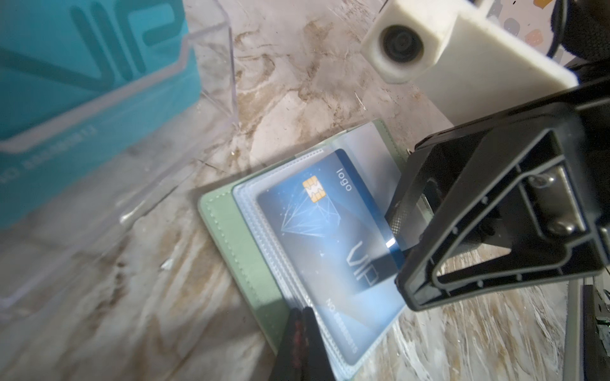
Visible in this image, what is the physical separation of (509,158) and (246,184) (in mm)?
106

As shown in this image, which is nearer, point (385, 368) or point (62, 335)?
point (62, 335)

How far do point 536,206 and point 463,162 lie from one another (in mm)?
38

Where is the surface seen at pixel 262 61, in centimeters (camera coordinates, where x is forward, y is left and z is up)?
(15.1, 2.7, 9.1)

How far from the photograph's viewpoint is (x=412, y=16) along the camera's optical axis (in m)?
0.09

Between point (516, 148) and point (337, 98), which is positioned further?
point (337, 98)

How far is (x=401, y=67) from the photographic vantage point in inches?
4.22

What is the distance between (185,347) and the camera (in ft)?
0.26

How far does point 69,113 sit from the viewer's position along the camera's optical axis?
63 millimetres

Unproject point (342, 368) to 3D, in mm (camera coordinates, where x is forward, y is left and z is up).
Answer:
(95, -19, -69)

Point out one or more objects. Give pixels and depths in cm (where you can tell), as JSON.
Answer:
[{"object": "clear tiered stand", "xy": [211, 66]}, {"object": "blue VIP credit card", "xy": [317, 224], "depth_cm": 10.4}]

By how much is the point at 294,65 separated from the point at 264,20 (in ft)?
0.13

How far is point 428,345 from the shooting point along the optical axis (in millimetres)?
137

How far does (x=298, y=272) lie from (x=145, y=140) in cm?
8.6

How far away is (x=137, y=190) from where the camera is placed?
0.09 metres

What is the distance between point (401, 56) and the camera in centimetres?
10.5

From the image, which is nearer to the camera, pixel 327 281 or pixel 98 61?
pixel 98 61

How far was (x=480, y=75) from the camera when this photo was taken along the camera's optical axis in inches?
4.03
